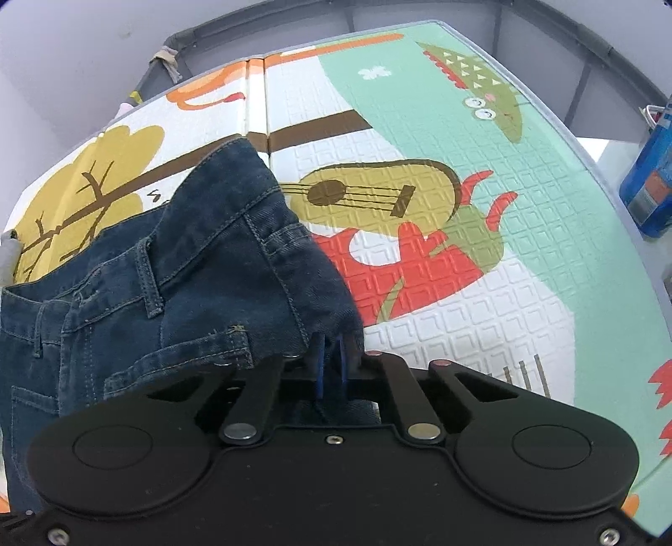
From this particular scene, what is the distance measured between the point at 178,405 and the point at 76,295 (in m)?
0.228

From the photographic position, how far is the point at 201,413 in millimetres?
61

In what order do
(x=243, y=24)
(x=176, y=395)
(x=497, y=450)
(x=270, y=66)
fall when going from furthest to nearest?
1. (x=243, y=24)
2. (x=270, y=66)
3. (x=176, y=395)
4. (x=497, y=450)

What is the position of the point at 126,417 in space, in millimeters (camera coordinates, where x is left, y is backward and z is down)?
(47, -52, 33)

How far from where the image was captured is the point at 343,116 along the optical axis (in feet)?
0.856

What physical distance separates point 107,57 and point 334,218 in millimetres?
1550

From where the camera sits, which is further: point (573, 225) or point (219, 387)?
point (573, 225)

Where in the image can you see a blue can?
(648,180)

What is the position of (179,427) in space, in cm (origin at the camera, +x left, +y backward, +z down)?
(3.3, -5.3, 3.3)

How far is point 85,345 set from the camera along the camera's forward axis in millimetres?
176

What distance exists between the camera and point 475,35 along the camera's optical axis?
3.621 ft

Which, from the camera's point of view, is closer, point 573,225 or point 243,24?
point 573,225

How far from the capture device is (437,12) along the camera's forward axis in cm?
100.7

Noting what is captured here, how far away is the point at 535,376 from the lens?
142 mm

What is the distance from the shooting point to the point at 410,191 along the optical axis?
211 mm

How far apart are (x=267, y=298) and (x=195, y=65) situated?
1425mm

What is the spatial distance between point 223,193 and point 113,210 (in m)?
0.187

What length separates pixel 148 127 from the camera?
0.337 meters

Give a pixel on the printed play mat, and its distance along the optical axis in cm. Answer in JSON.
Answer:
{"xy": [462, 273], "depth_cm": 17.8}

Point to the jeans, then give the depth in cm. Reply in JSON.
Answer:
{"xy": [189, 273], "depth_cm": 18.6}

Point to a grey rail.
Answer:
[546, 25]
